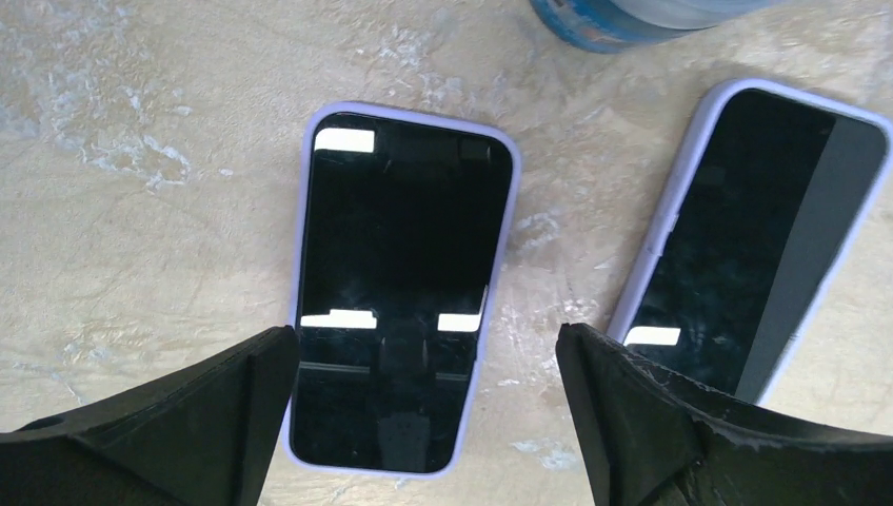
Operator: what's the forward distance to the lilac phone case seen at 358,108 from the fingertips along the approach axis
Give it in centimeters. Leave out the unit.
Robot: 5.7
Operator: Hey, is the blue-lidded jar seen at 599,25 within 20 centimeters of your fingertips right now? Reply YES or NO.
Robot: YES
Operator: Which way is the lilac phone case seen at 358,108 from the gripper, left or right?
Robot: left
